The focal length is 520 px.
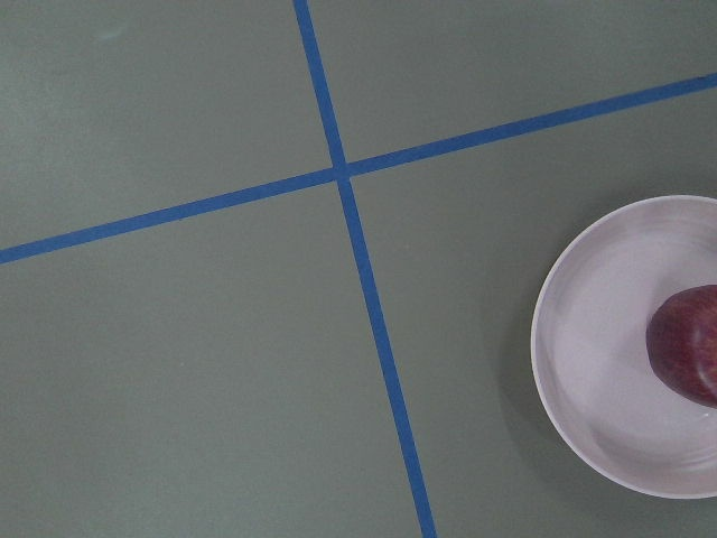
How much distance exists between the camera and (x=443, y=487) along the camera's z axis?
1.221 ft

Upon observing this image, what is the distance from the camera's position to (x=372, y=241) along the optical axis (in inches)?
14.89

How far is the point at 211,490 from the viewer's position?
377mm

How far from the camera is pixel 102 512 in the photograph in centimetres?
38.0

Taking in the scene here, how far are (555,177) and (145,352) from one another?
32.4cm

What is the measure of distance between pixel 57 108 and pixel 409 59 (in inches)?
10.43

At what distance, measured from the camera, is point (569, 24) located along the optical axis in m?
0.377

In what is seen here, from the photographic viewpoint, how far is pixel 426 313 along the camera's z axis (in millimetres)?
375

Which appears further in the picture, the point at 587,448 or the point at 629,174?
the point at 629,174

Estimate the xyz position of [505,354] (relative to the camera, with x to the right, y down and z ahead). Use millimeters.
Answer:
(105, 60, 372)

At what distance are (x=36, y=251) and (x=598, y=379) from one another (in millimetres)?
418

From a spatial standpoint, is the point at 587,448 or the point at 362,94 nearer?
the point at 587,448

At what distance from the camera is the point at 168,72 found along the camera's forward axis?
386mm

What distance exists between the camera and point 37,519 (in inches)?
15.00

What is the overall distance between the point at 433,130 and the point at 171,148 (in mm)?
193

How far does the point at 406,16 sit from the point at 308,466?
13.22 inches

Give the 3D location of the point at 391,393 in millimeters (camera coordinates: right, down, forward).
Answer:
(24, 88, 375)

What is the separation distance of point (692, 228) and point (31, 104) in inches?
19.16

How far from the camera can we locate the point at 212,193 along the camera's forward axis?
0.383 m

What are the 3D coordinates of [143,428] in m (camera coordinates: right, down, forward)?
(-0.157, 0.115, 0.380)

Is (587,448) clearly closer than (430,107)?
Yes
